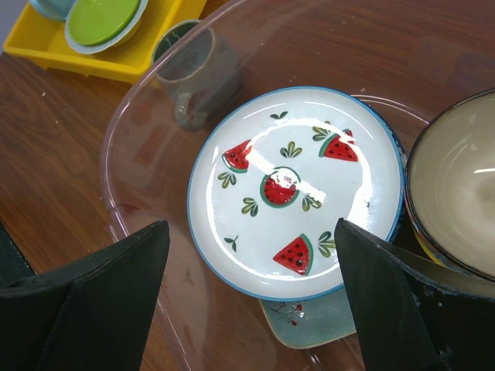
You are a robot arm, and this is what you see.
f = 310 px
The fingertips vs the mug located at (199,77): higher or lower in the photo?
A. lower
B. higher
A
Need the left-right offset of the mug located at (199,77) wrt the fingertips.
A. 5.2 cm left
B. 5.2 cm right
A
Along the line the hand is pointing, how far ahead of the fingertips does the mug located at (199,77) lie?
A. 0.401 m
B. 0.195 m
B
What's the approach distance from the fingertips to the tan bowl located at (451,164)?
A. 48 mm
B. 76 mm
B
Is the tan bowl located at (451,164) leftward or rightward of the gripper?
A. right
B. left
A
